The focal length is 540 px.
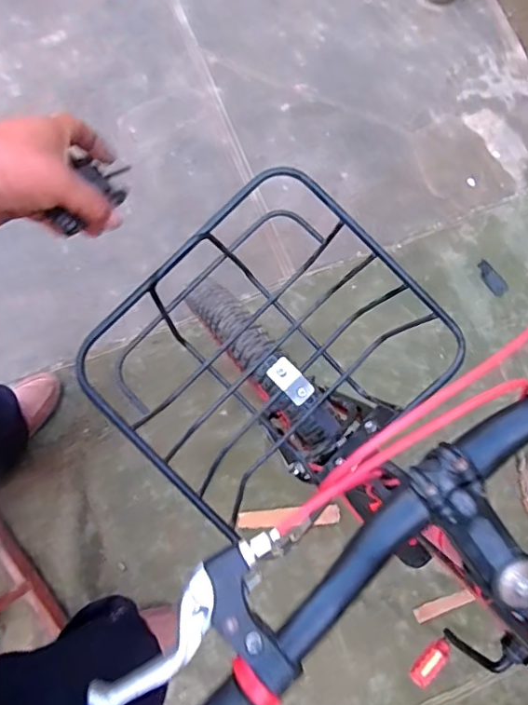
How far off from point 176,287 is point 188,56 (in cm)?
62.4

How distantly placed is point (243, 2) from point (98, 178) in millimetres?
1138

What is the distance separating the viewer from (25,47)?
53.01 inches

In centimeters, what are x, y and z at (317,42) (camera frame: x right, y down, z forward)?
(13.1, -76.3, 128.3)

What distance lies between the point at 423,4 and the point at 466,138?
0.372m

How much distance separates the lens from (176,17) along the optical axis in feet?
4.268

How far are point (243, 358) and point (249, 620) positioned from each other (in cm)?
40.7

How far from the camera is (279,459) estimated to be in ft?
3.792

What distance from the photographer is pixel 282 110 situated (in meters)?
1.273

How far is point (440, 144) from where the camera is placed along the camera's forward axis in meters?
1.257

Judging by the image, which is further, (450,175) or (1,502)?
(450,175)

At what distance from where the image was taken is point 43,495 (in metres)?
1.115

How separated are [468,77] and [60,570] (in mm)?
1447

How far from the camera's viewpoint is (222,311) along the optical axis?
0.721 meters

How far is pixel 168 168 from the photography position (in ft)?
4.150

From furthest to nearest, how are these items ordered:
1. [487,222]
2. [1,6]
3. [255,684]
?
[1,6]
[487,222]
[255,684]

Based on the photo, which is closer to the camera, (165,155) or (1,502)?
(1,502)

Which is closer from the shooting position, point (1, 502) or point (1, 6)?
point (1, 502)

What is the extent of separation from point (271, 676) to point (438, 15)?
1.491 meters

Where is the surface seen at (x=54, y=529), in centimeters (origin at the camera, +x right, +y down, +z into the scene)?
(-42.1, 35.5, 111.3)

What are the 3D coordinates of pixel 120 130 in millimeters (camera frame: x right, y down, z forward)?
(-342, -531, 1272)

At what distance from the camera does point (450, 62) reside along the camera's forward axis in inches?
50.61

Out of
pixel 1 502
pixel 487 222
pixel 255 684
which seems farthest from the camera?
pixel 487 222
